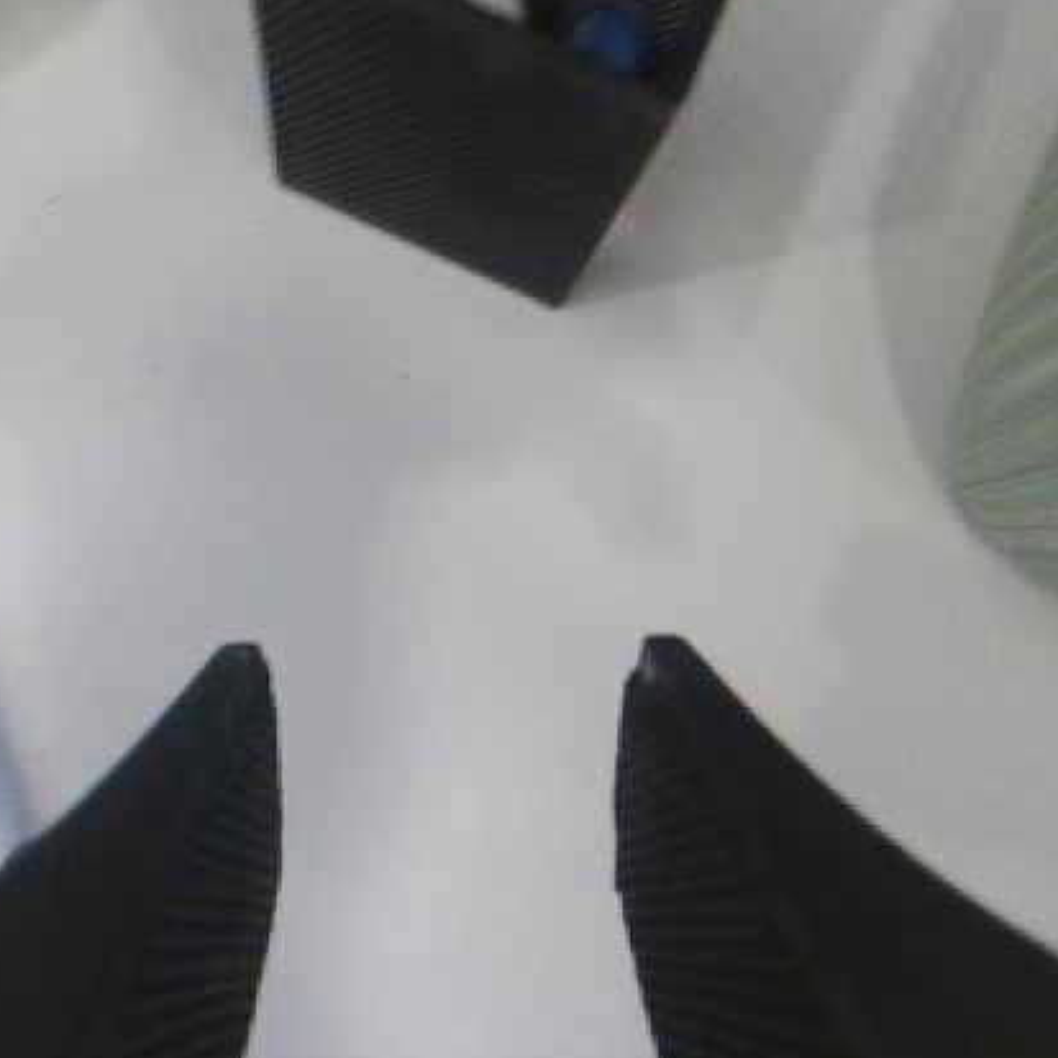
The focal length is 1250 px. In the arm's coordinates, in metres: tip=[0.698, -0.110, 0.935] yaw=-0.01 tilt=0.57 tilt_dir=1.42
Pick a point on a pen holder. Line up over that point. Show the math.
Pen holder: pixel (447, 126)
Spot straight below the gripper: (369, 629)
Offset right in the image ≈ 0.011 m
Offset up in the image ≈ 0.089 m
Image right, in the arm's axes = (cos(yaw), sin(yaw)) = (cos(-0.01), sin(-0.01)) = (1.000, -0.010)
Image up, in the arm's axes = (-sin(yaw), cos(yaw)) = (0.010, 1.000)
Move = offset right × image right + offset up × image up = 0.011 × (1.000, -0.010) + 0.089 × (0.010, 1.000) = (0.012, 0.089) m
Goal = tip + move = (0.698, -0.110) + (0.012, 0.089) = (0.710, -0.021) m
Distance to move = √(0.012² + 0.089²) = 0.090 m
Lined up to begin with (within 0.02 m)? 0.090 ≥ 0.02, so no
